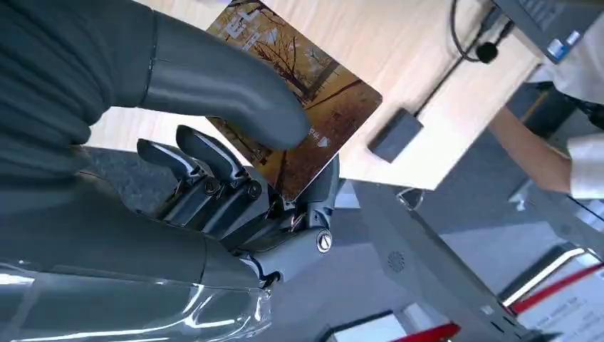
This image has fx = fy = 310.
the surface at (589,239) z distance from camera - 261 cm
line length the surface at (399,256) to the surface at (589,239) - 237 cm
camera-to-surface at (332,291) distance - 260 cm
sensor-to-surface at (399,256) distance - 138 cm
the surface at (313,276) camera depth - 229 cm
farthest of the surface at (304,307) and the surface at (438,64) - the surface at (304,307)
